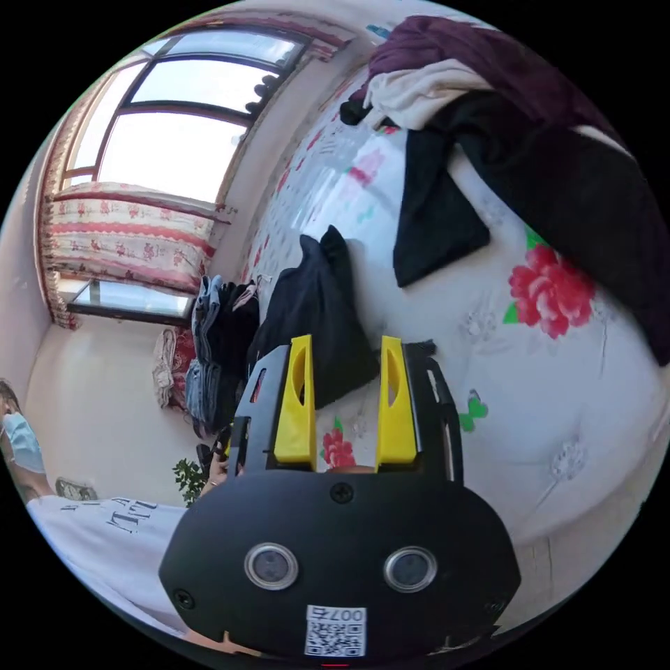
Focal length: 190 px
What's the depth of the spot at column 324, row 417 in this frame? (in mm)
311 millimetres
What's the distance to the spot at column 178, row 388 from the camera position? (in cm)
126.2 centimetres
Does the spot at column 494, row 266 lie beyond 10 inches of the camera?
no
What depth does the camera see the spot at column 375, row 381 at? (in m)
0.241 metres
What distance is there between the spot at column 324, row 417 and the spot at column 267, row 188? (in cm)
177.2 centimetres
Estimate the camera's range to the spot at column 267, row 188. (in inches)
50.0 inches
